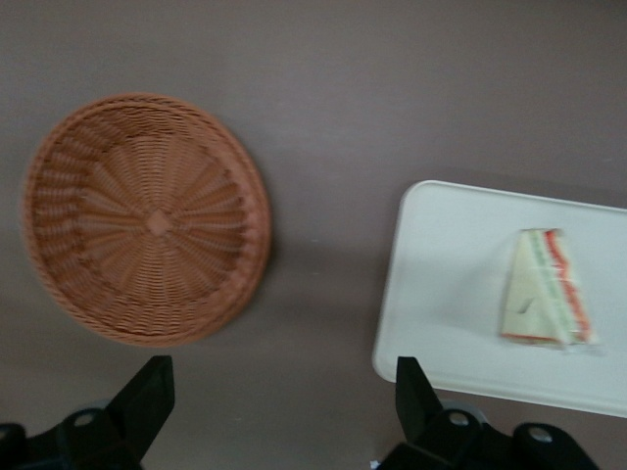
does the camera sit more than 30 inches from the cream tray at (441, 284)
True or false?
false
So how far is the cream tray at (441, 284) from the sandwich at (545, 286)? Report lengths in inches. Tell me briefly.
From the cream tray at (441, 284) to the sandwich at (545, 286) it is 4.5 inches.
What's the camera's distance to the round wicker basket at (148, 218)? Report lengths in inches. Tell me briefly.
The estimated depth of the round wicker basket at (148, 218) from the camera is 18.7 inches.
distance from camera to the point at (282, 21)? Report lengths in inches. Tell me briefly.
The estimated depth of the point at (282, 21) from the camera is 17.6 inches.
